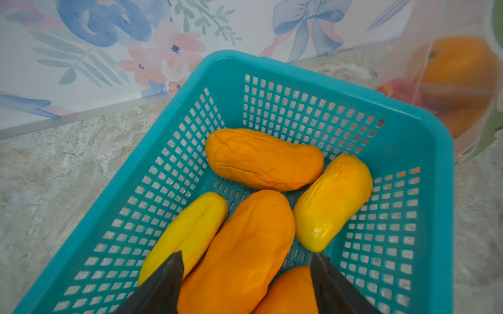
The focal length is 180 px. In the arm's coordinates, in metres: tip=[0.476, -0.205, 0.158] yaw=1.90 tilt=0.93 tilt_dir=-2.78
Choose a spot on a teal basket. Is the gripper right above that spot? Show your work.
Teal basket: at (326, 81)
Where the gripper would land: (251, 256)
Offset right in the image ≈ 0.086 m
Offset up in the image ≈ 0.158 m
Image right, in the arm's axes = (cos(yaw), sin(yaw)) = (cos(1.90), sin(1.90)) = (-0.323, 0.946)
Image up, in the arm's axes = (-sin(yaw), cos(yaw)) = (-0.946, -0.323)
Move = offset right · image right + offset up · image up = 0.086 · (-0.323, 0.946) + 0.158 · (-0.946, -0.323) = (-0.177, 0.030) m
Goal = tip + move = (0.476, -0.205) + (-0.177, 0.030) = (0.299, -0.175) m
Length of the move = √((-0.177)² + 0.030²) = 0.180 m
Lined up (within 0.02 m)? 0.180 ≥ 0.02, so no
